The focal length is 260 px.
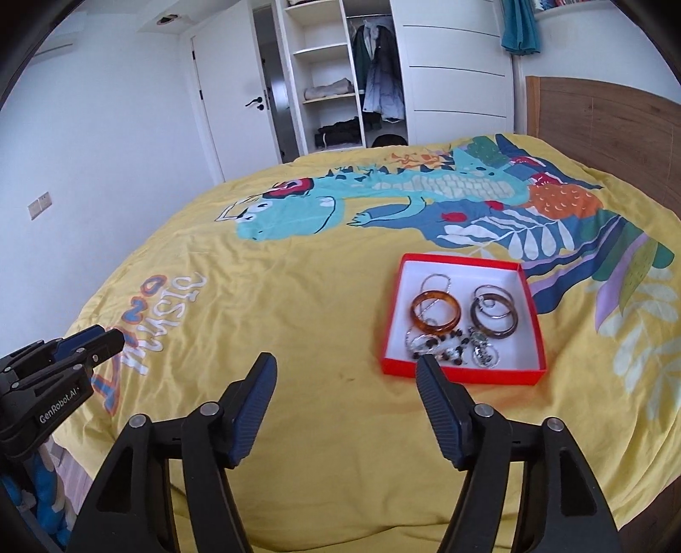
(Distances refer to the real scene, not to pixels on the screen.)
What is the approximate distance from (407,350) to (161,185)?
220.6cm

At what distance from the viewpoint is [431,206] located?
2.011 ft

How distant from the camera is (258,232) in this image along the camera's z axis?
2.150 feet

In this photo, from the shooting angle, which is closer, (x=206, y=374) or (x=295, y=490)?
(x=295, y=490)

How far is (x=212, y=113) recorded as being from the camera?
1.741 m

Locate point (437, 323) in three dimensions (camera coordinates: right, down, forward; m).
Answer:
(0.128, 0.047, 0.352)

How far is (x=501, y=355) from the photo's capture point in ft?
0.961

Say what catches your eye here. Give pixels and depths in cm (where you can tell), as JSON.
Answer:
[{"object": "amber bangle", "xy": [434, 311]}, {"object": "thin chain", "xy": [449, 285]}, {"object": "red-rimmed white box", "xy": [533, 312], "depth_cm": 29.1}, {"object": "wooden headboard", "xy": [604, 127]}, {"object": "open wardrobe", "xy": [340, 76], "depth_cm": 151.7}, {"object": "white door", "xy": [238, 98], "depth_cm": 153.0}]

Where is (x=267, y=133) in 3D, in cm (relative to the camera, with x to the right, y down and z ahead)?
(-60.0, -119.0, 166.7)

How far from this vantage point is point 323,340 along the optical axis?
0.363 meters

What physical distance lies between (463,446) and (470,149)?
1.221m

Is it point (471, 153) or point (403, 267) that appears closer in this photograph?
point (403, 267)

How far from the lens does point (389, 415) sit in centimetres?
26.0

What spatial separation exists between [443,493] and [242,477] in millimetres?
210

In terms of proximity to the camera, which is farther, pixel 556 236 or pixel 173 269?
pixel 173 269

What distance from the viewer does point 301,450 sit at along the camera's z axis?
24.3 cm

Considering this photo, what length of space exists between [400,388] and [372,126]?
1722 mm

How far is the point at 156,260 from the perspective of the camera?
2.131 ft
